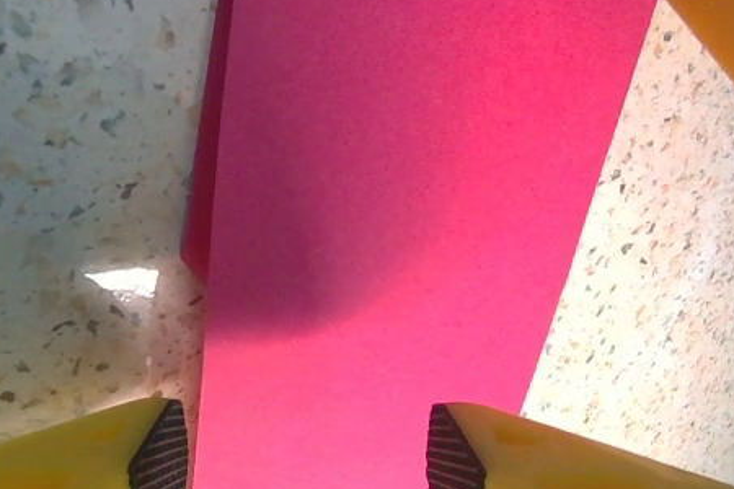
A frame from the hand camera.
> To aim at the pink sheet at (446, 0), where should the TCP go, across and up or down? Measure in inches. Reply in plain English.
Shift it 1 inch to the right and 2 inches up.
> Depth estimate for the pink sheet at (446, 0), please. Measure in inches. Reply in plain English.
The camera is 4 inches from the pink sheet at (446, 0).
